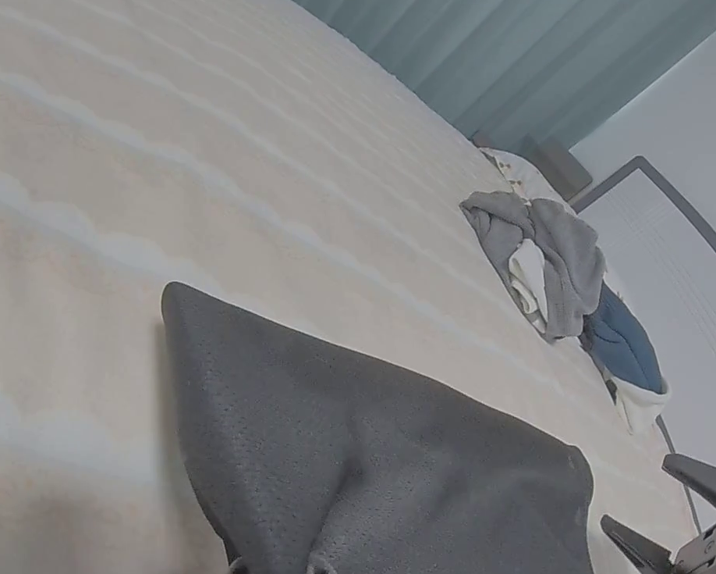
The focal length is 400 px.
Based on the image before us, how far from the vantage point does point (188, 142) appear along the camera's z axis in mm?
212

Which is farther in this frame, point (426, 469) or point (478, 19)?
point (478, 19)

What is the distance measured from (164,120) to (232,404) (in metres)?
0.180

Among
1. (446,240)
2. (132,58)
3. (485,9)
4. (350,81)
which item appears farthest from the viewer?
(485,9)

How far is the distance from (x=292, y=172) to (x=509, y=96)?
1586mm

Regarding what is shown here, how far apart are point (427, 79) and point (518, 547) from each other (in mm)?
1572

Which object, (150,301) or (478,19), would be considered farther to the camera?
(478,19)

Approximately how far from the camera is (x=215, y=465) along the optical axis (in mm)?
97

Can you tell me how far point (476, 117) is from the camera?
1608 millimetres

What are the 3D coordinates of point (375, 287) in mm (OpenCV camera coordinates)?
(11, 0, 257)

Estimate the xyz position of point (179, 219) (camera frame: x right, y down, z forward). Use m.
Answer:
(-0.078, -0.032, 0.169)

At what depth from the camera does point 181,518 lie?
3.72 inches

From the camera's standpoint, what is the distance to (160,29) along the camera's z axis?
0.292 metres

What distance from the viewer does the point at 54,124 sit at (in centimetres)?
15.0

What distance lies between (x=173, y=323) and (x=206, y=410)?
0.036 m

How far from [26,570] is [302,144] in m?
0.315

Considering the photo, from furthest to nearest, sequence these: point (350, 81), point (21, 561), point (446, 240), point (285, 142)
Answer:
1. point (350, 81)
2. point (446, 240)
3. point (285, 142)
4. point (21, 561)

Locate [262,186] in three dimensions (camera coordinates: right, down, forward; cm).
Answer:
(-5.5, -6.1, 23.6)

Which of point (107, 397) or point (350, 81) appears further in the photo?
point (350, 81)

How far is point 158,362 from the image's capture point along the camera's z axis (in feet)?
0.396

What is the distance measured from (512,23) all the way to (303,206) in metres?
1.516

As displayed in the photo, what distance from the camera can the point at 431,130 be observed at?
2.883 ft

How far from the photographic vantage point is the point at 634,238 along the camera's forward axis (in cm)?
129.6
